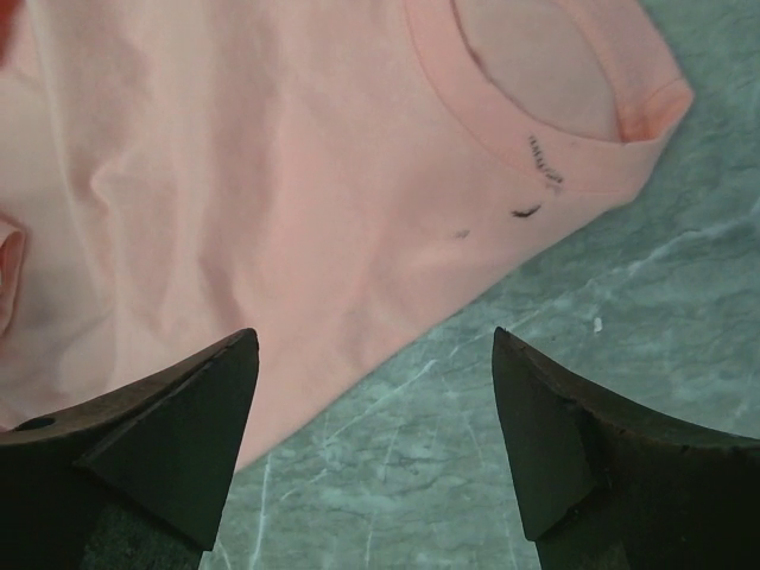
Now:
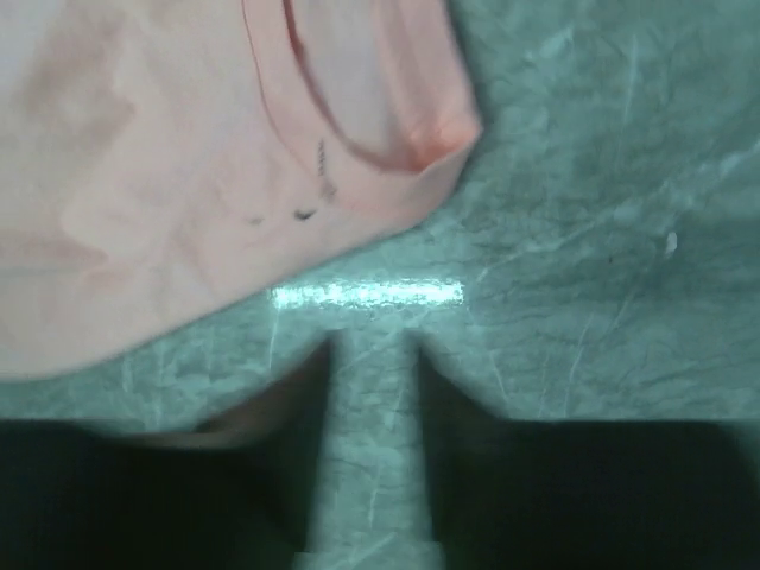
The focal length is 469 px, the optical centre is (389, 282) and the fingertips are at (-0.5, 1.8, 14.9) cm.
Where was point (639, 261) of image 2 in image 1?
[575, 339]
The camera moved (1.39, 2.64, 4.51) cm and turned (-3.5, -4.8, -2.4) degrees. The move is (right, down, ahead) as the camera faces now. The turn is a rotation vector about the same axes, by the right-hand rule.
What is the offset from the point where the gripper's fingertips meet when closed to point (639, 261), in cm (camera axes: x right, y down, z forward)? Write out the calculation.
Match in image 1: (575, 339)
Lens distortion: small
Corrected for the turn = (575, 339) rotated by (3.5, 4.8, 2.4) degrees = (619, 320)
Disparity in y = 320 − 261 = 59 px
Pixels from centre = 320 − 282 = 38 px
Depth = (focal length × move down − pixels from centre × move ahead) ÷ disparity = (469 × 2.64 − 38 × 4.51) ÷ 59 = (1238.16 − 171.38) ÷ 59 = 1066.78 ÷ 59 = 18.1 cm
Right of the camera = (x − centre x) × depth ÷ focal length = (639 − 389) × 18.1 ÷ 469 = 9.6 cm
Down from the camera = (y − centre y) × depth ÷ focal length = (261 − 282) × 18.1 ÷ 469 = -0.8 cm
Offset = (right, down, depth) − fingertips = (9.6, -0.8, 18.1) − (-0.5, 1.8, 14.9) = (10.1, -2.6, 3.2) cm
Between the fingers? no
